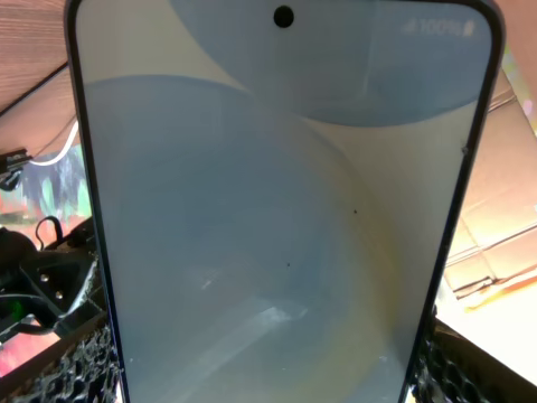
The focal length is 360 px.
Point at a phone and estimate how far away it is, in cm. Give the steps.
Pixel: (280, 116)
Edge pixels: (92, 201), (461, 201)
Apparent span = 461 − 92 = 369 px
Real span ≈ 7.5 cm
Depth = focal length × real span ÷ apparent span = 360 × 7.5 ÷ 369 = 7.3 cm
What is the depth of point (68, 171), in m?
1.12
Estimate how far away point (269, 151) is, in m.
0.07
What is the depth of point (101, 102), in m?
0.07
